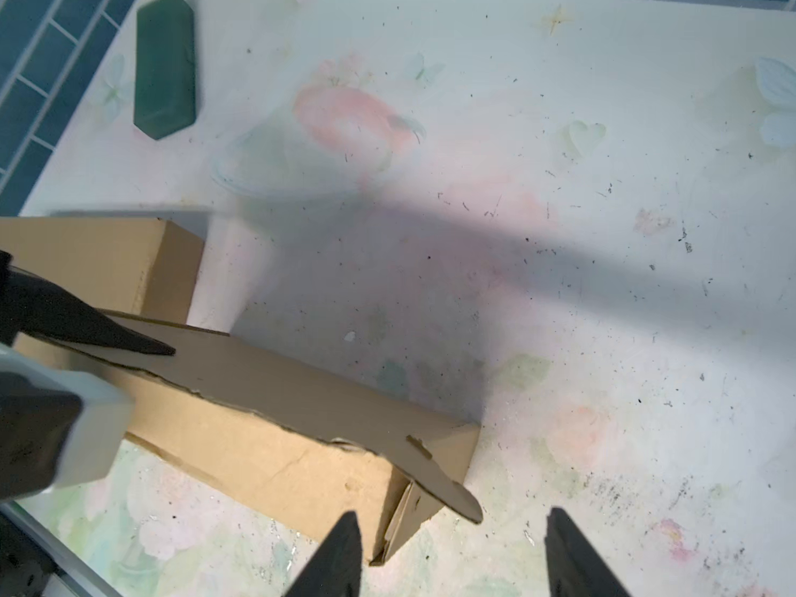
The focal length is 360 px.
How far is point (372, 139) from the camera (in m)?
0.405
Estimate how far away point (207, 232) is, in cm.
43.1
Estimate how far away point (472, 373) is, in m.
0.325
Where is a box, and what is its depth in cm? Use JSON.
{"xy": [125, 263], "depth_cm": 37.7}
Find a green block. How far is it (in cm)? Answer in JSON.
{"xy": [165, 38], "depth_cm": 48.2}
